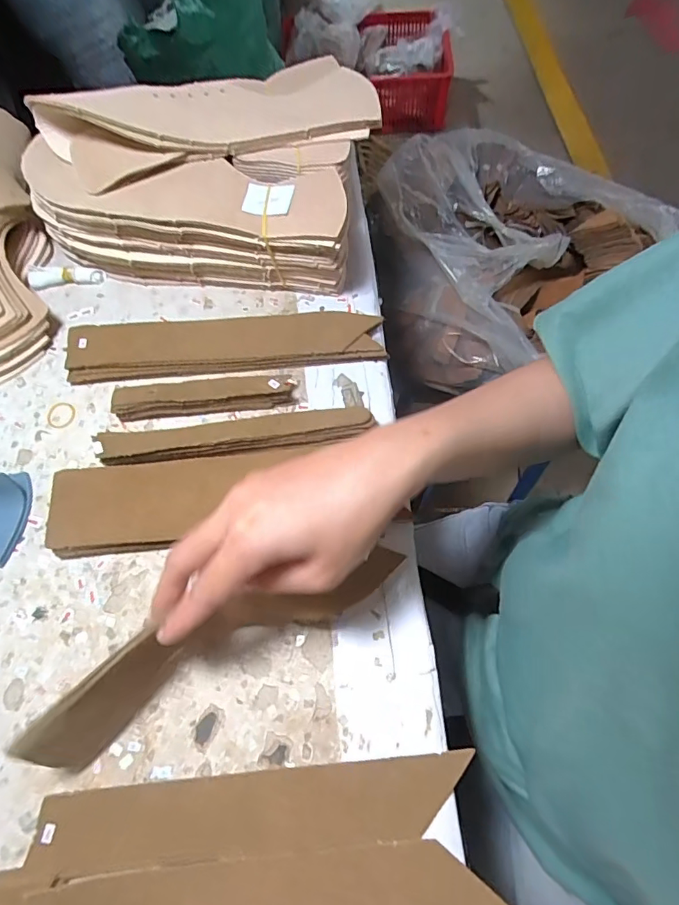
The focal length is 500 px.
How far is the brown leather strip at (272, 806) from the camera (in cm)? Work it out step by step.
Opposite edges: (36, 837), (449, 794)
Actual span: about 22.9 cm
Apparent span = sqrt((449 - 36)^2 + (837 - 794)^2) = 415 px
Distance from the camera = focal length * actual span / apparent span = 500 * 22.9 / 415 = 27.6 cm
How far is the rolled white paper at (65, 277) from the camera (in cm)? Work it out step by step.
Opposite edges: (26, 281), (104, 272)
Actual span: about 6.8 cm
Apparent span = sqrt((104 - 26)^2 + (281 - 272)^2) = 79 px
Distance from the camera = focal length * actual span / apparent span = 500 * 6.8 / 79 = 43.0 cm
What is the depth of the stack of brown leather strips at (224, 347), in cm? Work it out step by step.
Opposite edges: (66, 356), (372, 333)
Actual span: about 24.3 cm
Apparent span = sqrt((372 - 66)^2 + (356 - 333)^2) = 307 px
Distance from the camera = focal length * actual span / apparent span = 500 * 24.3 / 307 = 39.6 cm
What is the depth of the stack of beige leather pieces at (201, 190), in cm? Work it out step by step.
Opposite edges: (22, 174), (350, 174)
Actual span: about 27.1 cm
Apparent span = 350 - 22 = 328 px
Distance from the camera = focal length * actual span / apparent span = 500 * 27.1 / 328 = 41.3 cm
